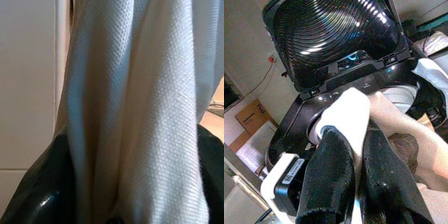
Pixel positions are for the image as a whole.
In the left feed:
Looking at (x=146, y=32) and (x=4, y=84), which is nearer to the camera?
(x=146, y=32)

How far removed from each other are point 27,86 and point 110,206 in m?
0.253

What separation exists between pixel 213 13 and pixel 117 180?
0.206ft

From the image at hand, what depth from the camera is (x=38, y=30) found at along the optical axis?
0.887 ft

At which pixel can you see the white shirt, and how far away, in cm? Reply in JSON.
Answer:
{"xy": [153, 113], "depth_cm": 5.5}

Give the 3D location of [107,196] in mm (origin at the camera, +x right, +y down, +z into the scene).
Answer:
(-1, 25, 62)

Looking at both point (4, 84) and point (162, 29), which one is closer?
point (162, 29)

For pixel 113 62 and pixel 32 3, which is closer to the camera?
pixel 113 62

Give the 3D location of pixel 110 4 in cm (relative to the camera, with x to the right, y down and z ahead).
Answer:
(0.0, -2.9, 5.8)

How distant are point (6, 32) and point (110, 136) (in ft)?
0.873

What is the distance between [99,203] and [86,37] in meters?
0.049

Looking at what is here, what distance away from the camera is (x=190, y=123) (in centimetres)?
5.7

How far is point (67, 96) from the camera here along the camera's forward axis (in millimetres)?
65

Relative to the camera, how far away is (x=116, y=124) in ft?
0.199

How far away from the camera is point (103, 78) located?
0.061 metres

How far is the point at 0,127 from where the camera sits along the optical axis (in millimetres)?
287

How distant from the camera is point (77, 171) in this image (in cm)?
6.4

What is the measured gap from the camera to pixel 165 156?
5.4cm
